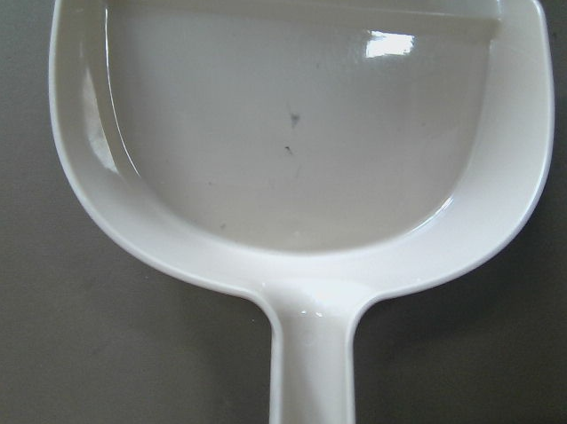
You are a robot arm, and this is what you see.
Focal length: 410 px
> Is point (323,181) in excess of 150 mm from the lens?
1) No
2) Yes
2
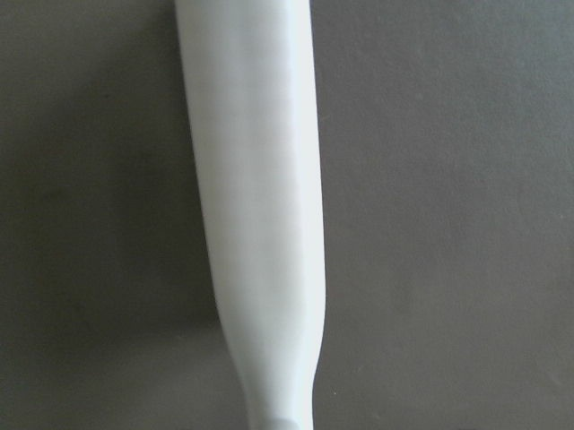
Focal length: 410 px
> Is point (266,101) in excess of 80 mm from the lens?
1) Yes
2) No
1
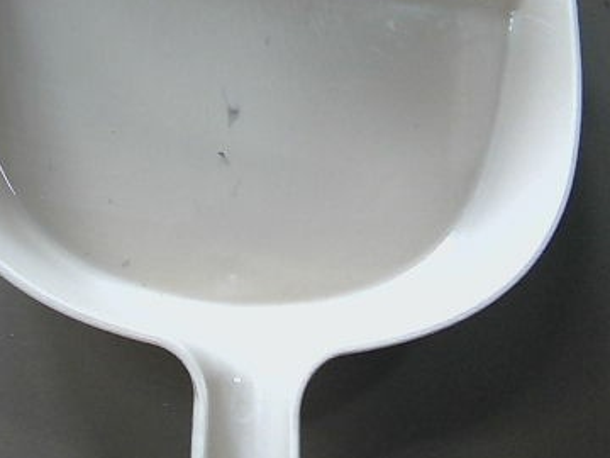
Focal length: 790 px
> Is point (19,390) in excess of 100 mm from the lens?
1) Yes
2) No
1
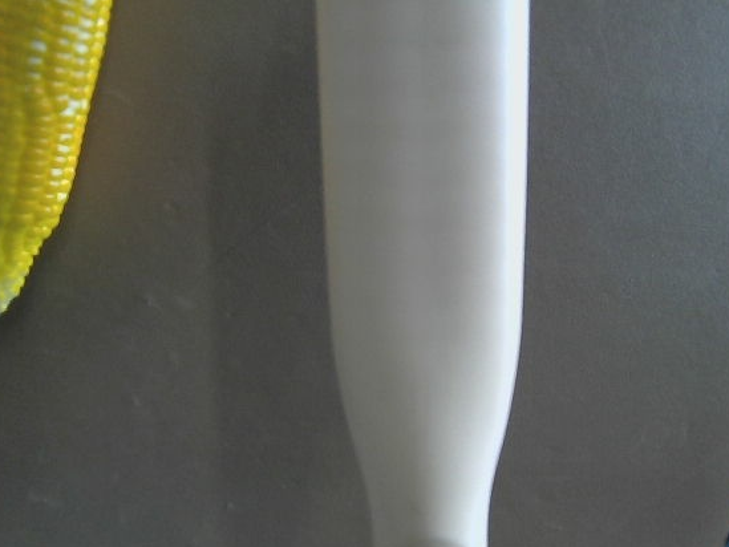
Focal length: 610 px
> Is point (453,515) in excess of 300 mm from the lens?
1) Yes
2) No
2
